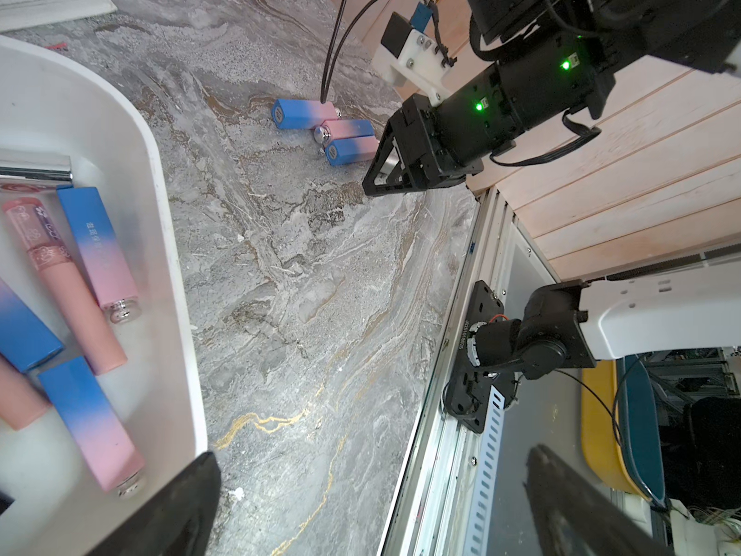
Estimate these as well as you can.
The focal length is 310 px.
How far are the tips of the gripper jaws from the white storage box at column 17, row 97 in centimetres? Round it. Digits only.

25

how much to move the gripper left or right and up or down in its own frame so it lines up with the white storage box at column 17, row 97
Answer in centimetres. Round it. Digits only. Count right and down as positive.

-19, -10

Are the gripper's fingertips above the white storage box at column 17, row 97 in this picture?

no

